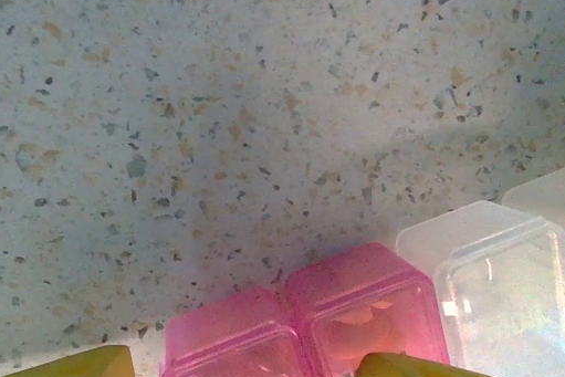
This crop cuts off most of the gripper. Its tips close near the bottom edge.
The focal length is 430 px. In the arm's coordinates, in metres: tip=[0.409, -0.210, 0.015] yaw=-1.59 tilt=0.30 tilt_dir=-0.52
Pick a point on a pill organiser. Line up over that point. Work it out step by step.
Pill organiser: at (334, 313)
Where the gripper would land: (251, 370)
Gap right in the picture: about 0.016 m
Gap up in the picture: about 0.015 m
Picture right, in the arm's axes = (cos(yaw), sin(yaw)) = (cos(-1.59), sin(-1.59)) = (-0.019, -1.000)
Picture up, in the arm's axes = (-sin(yaw), cos(yaw)) = (1.000, -0.019)
Move = gap right * picture right + gap up * picture up = 0.016 * (-0.019, -1.000) + 0.015 * (1.000, -0.019) = (0.015, -0.016) m
Goal = tip + move = (0.409, -0.210) + (0.015, -0.016) = (0.424, -0.226) m
Length of the move = sqrt(0.015^2 + (-0.016)^2) = 0.022 m
Lined up to begin with (within 0.02 m)? 0.022 >= 0.02, so no
